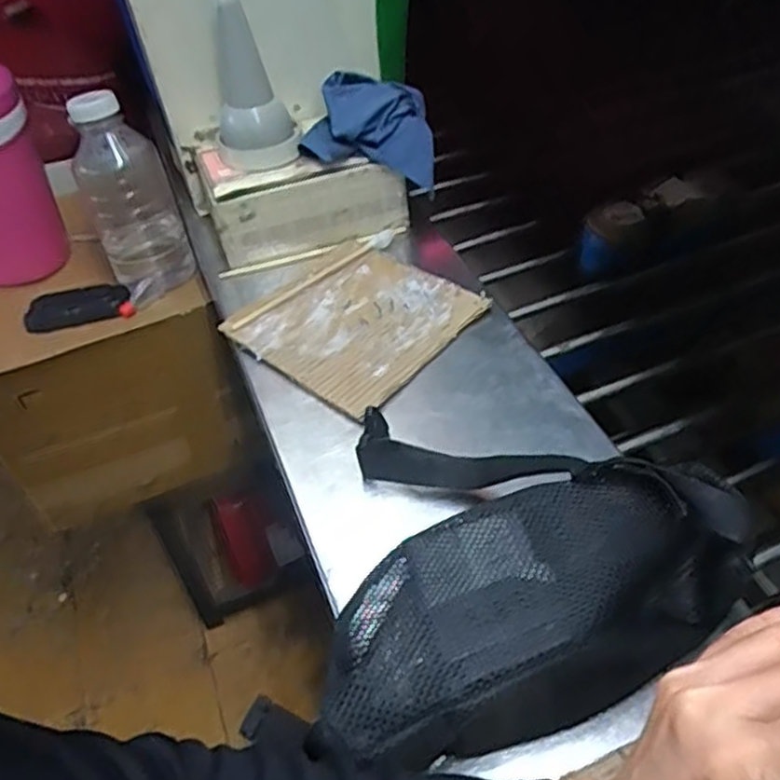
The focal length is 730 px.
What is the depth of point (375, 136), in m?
0.692
